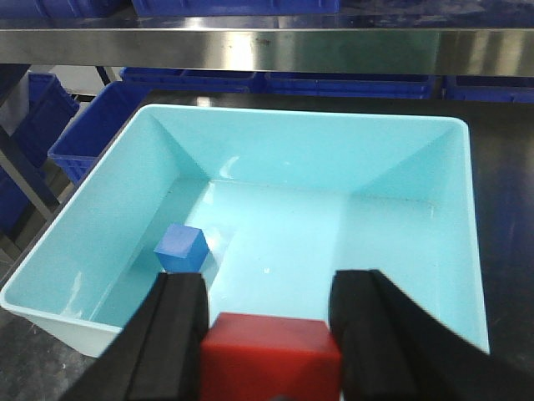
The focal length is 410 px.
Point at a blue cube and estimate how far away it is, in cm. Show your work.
Pixel: (182, 249)
Opposite edges: (154, 248), (209, 248)
Size in the image = 209 - 154 = 55 px
True size ~ 5.3 cm
Distance = focal length * true size / size in the image = 410 * 5.3 / 55 = 39.5 cm
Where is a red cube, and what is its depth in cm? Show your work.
Pixel: (271, 352)
Opposite edges: (201, 357), (340, 357)
Size in the image = 340 - 201 = 139 px
True size ~ 3.1 cm
Distance = focal length * true size / size in the image = 410 * 3.1 / 139 = 9.1 cm
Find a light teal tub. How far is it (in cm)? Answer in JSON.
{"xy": [84, 242], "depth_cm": 36.7}
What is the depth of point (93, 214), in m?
0.375
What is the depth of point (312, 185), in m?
0.454
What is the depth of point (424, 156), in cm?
38.9
